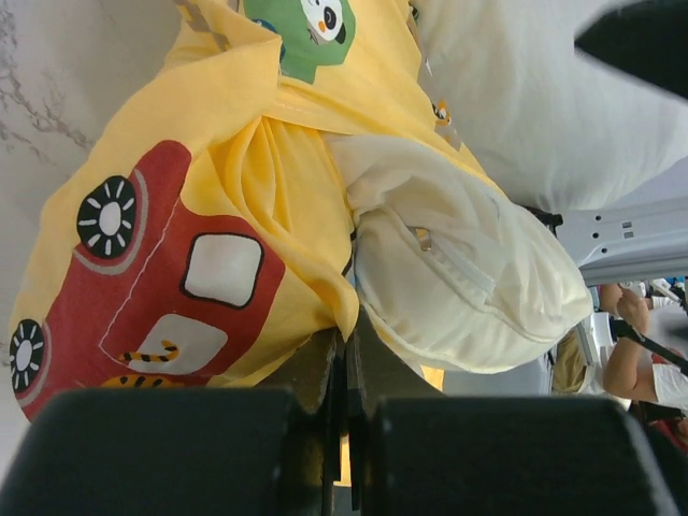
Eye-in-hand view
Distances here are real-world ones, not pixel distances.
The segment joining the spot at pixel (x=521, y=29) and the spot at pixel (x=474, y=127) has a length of 106 mm.
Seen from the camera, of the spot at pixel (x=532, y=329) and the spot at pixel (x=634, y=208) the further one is the spot at pixel (x=634, y=208).
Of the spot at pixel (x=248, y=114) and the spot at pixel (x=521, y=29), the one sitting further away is the spot at pixel (x=521, y=29).
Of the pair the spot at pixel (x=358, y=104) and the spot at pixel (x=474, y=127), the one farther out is the spot at pixel (x=474, y=127).
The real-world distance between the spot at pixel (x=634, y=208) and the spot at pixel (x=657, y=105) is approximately 119 mm.
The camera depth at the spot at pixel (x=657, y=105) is 443 mm.
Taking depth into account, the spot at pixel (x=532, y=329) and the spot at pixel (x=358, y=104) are 123 mm apart.
